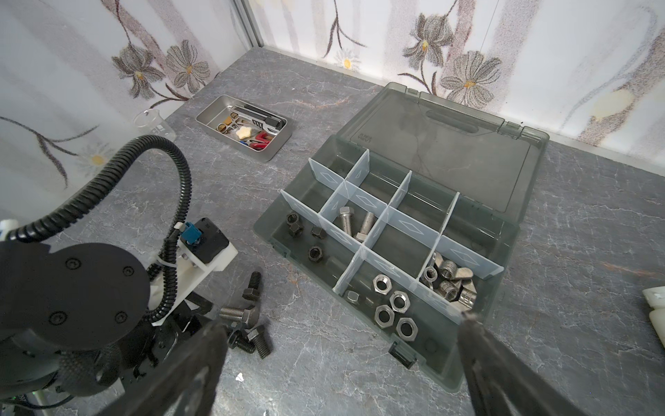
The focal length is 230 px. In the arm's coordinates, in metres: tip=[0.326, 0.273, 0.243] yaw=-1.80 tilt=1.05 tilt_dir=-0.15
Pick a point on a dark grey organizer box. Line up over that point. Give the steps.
Dark grey organizer box: at (419, 146)
Spot straight below the gripper: (364, 356)
Offset right in the image ≈ 0.116 m
Offset up in the image ≈ 0.300 m
Image right, in the arm's axes = (cos(yaw), sin(yaw)) = (cos(-1.80), sin(-1.80)) = (-0.227, -0.974)
Image up, in the arm's axes = (-sin(yaw), cos(yaw)) = (0.974, -0.227)
Move = offset right × image right + offset up × image up = 0.116 × (-0.227, -0.974) + 0.300 × (0.974, -0.227) = (0.266, -0.181) m
Target = tip + move = (0.326, 0.273) + (0.266, -0.181) = (0.592, 0.092) m
Distance to move = √(0.266² + (-0.181)²) = 0.322 m
Lined up before moving (within 0.02 m)? 0.322 ≥ 0.02, so no
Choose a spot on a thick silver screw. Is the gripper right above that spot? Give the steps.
Thick silver screw: at (345, 211)
Spot straight below the gripper: (364, 356)
Offset right in the image ≈ -0.018 m
Offset up in the image ≈ 0.173 m
Image right, in the arm's axes = (cos(yaw), sin(yaw)) = (cos(-1.80), sin(-1.80)) = (-0.227, -0.974)
Image up, in the arm's axes = (-sin(yaw), cos(yaw)) = (0.974, -0.227)
Move = offset right × image right + offset up × image up = -0.018 × (-0.227, -0.974) + 0.173 × (0.974, -0.227) = (0.173, -0.022) m
Target = tip + move = (0.326, 0.273) + (0.173, -0.022) = (0.499, 0.251) m
Distance to move = √(0.173² + (-0.022)²) = 0.174 m
Lined up (within 0.02 m)? 0.174 ≥ 0.02, so no
